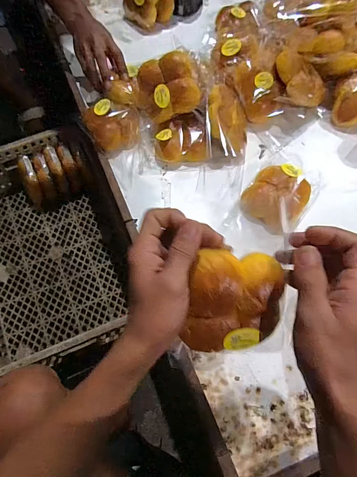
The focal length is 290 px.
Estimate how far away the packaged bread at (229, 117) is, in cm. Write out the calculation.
Edges: (221, 82), (231, 160)
Real span ≈ 15.2 cm
Span in pixels = √((231 - 221)² + (160 - 82)²) = 79 px
Distance from the camera = focal length × real span / span in pixels = 290 × 15.2 / 79 = 55.8 cm
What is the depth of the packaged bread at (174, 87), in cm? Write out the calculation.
Edges: (138, 98), (201, 74)
Real span ≈ 12.9 cm
Span in pixels = √((201 - 138)² + (98 - 74)²) = 67 px
Distance from the camera = focal length × real span / span in pixels = 290 × 12.9 / 67 = 55.8 cm
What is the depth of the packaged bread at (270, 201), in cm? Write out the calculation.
Edges: (298, 168), (260, 223)
Real span ≈ 12.2 cm
Span in pixels = √((298 - 260)² + (223 - 168)²) = 67 px
Distance from the camera = focal length × real span / span in pixels = 290 × 12.2 / 67 = 52.8 cm
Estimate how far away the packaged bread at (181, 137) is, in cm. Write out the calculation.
Edges: (196, 108), (195, 163)
Real span ≈ 10.8 cm
Span in pixels = √((196 - 195)² + (163 - 108)²) = 55 px
Distance from the camera = focal length × real span / span in pixels = 290 × 10.8 / 55 = 56.9 cm
